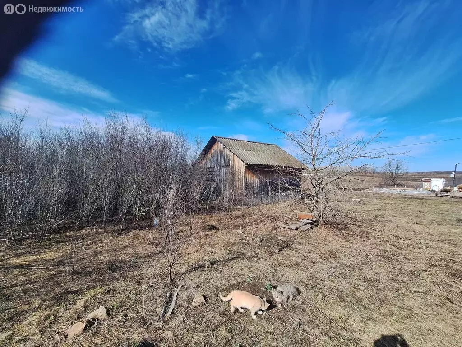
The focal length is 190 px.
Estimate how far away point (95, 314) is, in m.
2.58
